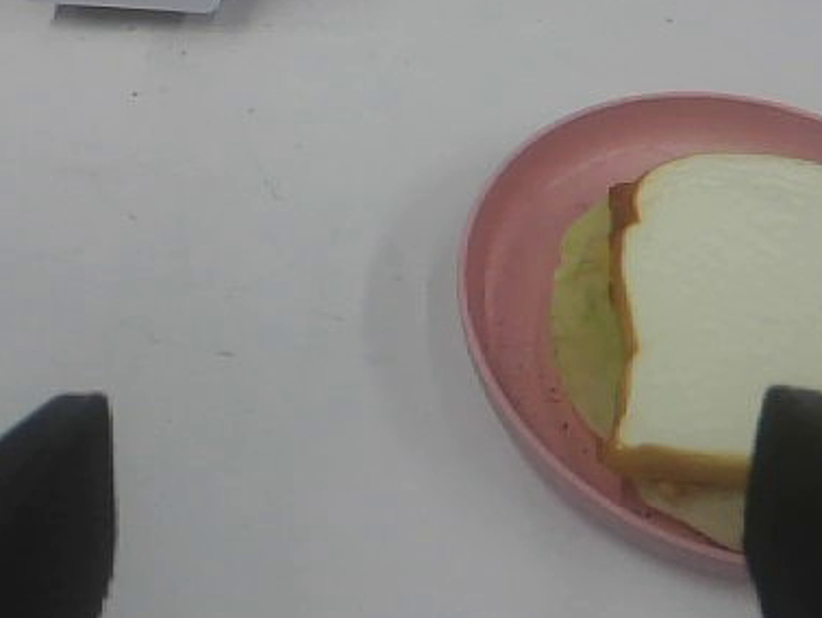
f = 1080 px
does the gripper need to shift left to line up with the pink plate at (520, 251) -> No
How far are the tips of the gripper jaws from the sandwich at (762, 303)? I need it in centimeters. -> 28.0cm
Advance the TCP 14cm along its approach direction: would it remain short of the pink plate at (520, 251)? -> Yes
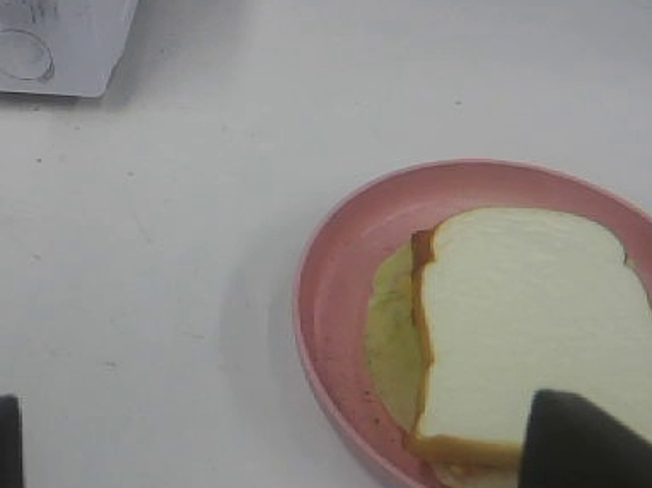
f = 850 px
does the gripper need to shift left to line up with the sandwich at (529, 343) -> No
How far are the tips of the gripper jaws from the pink plate at (342, 258)? I need it in centimeters. -> 33.0cm
